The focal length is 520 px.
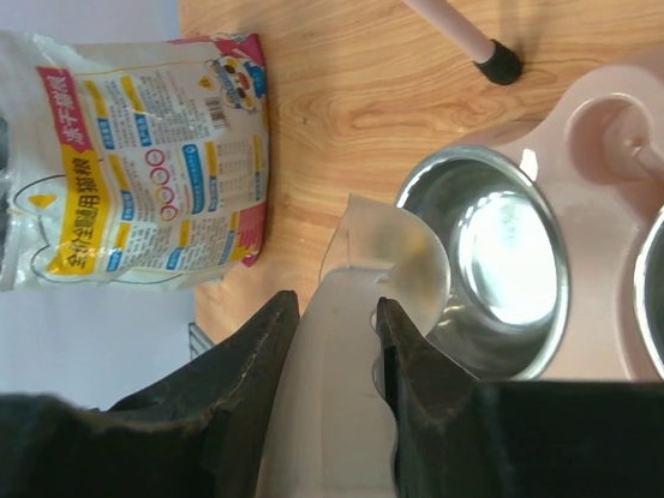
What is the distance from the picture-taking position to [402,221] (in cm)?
18.7

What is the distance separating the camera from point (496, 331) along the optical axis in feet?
1.00

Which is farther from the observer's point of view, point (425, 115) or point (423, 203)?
point (425, 115)

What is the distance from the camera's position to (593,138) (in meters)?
0.21

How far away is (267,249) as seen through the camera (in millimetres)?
641

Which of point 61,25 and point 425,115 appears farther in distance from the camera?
point 61,25

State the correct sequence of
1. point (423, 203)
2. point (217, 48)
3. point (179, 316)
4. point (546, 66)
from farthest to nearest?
point (179, 316) > point (217, 48) > point (423, 203) > point (546, 66)

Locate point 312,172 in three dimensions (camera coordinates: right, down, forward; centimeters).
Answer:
(-1.9, -7.7, 52.0)

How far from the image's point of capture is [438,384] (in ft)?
0.27

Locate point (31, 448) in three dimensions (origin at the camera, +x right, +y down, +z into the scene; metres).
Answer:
(-0.021, 0.014, 0.037)

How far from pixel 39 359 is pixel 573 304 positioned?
92.6cm

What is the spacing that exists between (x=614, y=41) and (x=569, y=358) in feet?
0.50

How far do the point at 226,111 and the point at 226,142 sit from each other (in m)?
0.03

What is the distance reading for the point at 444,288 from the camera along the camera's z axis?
0.621 feet

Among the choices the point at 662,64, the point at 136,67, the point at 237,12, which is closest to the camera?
the point at 662,64

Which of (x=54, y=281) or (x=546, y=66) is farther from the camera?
(x=54, y=281)

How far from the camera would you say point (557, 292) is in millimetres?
222

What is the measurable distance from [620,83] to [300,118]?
374mm

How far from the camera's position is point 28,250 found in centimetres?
46.2

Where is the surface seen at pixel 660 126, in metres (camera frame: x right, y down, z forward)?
(0.118, -0.044, 0.177)

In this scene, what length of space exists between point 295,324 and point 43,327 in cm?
90.5

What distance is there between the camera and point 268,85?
0.59m

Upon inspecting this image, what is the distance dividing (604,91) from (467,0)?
0.513 ft
